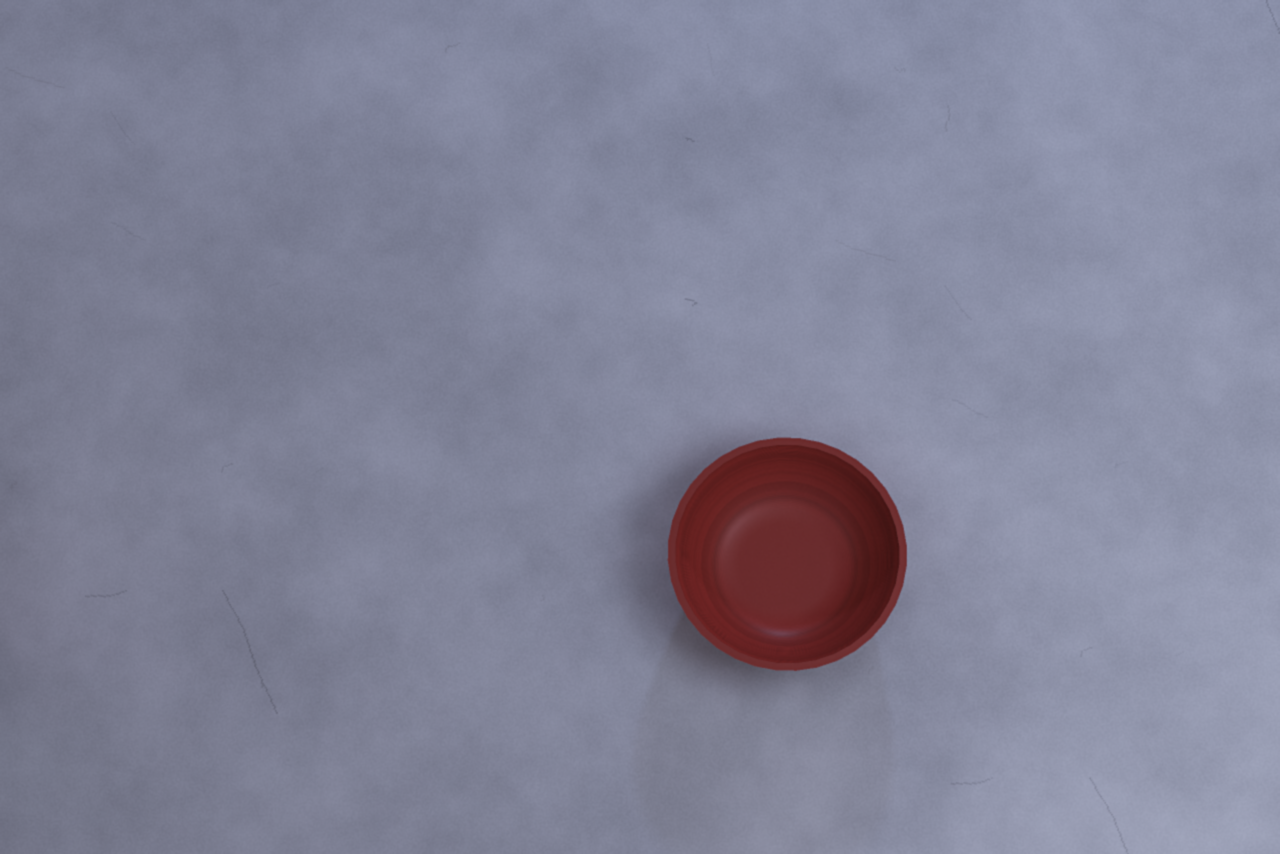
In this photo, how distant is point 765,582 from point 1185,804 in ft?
0.614

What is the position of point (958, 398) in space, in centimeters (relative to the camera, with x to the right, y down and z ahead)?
(12.9, -1.2, 144.4)

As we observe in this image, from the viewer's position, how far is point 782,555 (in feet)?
4.669

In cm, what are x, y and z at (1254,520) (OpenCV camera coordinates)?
(24.7, 3.8, 143.1)

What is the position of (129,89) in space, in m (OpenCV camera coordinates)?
(-0.212, -0.140, 1.479)

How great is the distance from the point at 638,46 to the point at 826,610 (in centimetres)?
25.3

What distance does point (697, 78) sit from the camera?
1480mm

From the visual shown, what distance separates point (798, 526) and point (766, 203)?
138 millimetres

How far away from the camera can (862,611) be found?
4.615ft

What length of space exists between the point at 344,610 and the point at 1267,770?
372 millimetres

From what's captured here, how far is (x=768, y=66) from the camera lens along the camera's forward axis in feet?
4.862

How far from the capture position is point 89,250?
1461 millimetres

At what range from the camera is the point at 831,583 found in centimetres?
142.0

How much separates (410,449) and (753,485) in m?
0.140

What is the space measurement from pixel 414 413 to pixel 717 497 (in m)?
0.129

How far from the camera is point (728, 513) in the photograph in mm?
1423

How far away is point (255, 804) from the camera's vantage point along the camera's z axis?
140.1 cm

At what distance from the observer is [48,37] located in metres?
1.485
